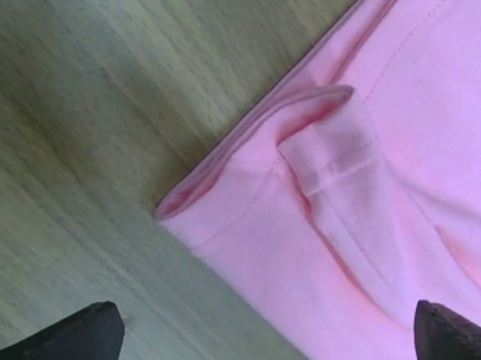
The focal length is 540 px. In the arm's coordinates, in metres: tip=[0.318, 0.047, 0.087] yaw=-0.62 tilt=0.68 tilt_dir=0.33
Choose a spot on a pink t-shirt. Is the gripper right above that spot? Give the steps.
Pink t-shirt: at (420, 164)
Where the gripper would land: (199, 243)
Offset right in the image ≈ 0.106 m
Offset up in the image ≈ 0.020 m
Image right, in the arm's axes = (cos(yaw), sin(yaw)) = (cos(-0.62), sin(-0.62)) = (0.814, -0.581)
Image up, in the arm's axes = (-sin(yaw), cos(yaw)) = (0.581, 0.814)
Move = offset right × image right + offset up × image up = 0.106 × (0.814, -0.581) + 0.020 × (0.581, 0.814) = (0.098, -0.045) m
New position = tip + move = (0.318, 0.047) + (0.098, -0.045) = (0.416, 0.002) m
Length of the move = √(0.098² + (-0.045)²) = 0.108 m
Lined up (within 0.02 m)? 0.108 ≥ 0.02, so no
